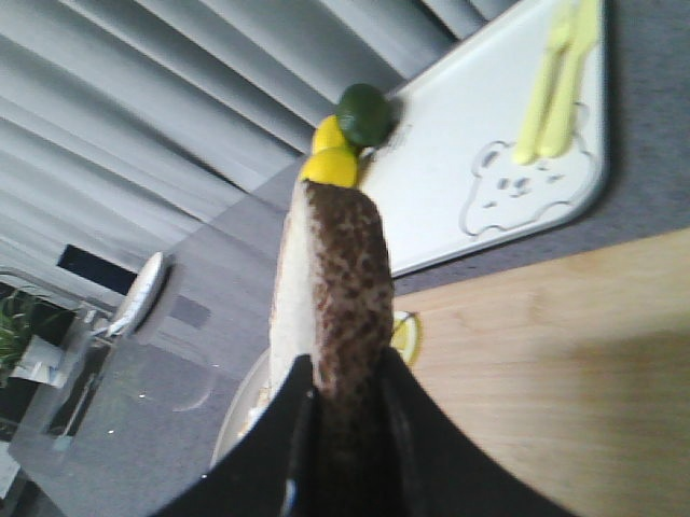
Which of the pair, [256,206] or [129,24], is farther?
[256,206]

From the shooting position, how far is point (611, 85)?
376 mm

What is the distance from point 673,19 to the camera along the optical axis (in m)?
0.360

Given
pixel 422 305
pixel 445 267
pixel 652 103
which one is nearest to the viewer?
pixel 652 103

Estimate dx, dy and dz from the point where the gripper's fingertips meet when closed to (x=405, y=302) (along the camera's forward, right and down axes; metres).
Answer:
(0.300, 0.048, 0.012)

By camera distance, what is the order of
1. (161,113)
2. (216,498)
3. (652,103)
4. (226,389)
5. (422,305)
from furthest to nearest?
(161,113)
(226,389)
(422,305)
(652,103)
(216,498)

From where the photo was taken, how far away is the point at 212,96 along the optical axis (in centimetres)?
79.5

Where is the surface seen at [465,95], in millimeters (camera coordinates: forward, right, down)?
(528, 123, -150)

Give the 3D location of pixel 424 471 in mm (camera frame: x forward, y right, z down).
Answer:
(69, 11, 29)

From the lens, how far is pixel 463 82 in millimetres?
543

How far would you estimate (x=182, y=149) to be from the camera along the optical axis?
3.150 ft

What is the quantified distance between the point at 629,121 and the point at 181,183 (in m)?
0.869

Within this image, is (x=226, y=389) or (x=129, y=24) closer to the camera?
(x=226, y=389)

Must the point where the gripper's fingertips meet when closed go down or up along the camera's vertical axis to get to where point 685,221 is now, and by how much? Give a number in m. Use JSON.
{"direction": "up", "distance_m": 0.045}

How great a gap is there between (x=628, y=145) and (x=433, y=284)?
16.6 centimetres

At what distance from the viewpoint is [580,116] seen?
0.376 meters

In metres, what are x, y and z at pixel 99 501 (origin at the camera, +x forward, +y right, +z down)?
(0.773, -0.349, 0.369)

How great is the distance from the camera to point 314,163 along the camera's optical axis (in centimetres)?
59.9

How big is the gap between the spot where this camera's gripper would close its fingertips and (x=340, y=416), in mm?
25

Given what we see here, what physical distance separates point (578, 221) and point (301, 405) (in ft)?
0.975

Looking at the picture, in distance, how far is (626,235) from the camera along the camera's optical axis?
0.998ft

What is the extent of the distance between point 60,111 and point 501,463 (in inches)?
38.57

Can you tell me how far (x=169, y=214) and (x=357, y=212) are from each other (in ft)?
3.937

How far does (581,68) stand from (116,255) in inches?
56.72

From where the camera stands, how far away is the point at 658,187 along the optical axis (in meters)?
0.304

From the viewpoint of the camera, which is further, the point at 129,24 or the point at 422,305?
the point at 129,24

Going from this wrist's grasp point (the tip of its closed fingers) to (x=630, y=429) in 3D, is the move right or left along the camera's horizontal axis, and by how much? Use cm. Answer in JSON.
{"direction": "right", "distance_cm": 12.4}
